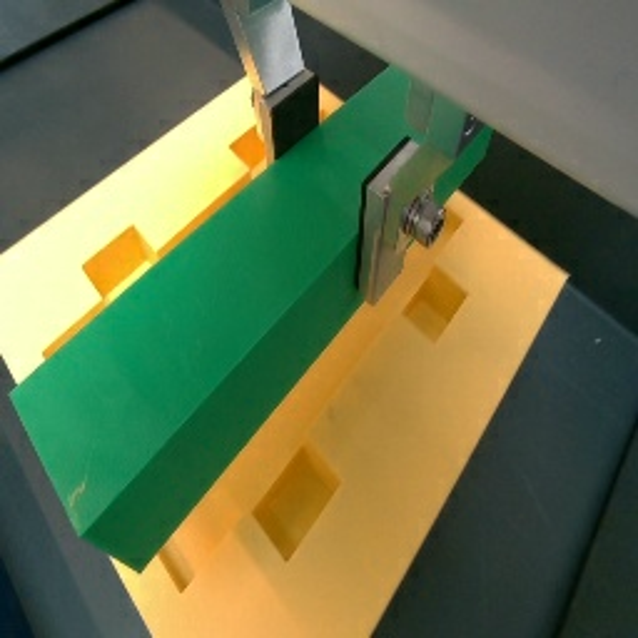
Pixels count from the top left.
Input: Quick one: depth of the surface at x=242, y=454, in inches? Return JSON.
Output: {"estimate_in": 7.0}
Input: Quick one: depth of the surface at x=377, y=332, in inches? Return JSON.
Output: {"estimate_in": 8.1}
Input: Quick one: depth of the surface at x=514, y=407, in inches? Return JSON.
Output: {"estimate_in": 9.4}
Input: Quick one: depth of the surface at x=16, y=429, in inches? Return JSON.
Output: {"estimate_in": 8.7}
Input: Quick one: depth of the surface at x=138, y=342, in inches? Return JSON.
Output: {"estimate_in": 3.9}
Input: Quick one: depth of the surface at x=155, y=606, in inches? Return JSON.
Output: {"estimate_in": 5.6}
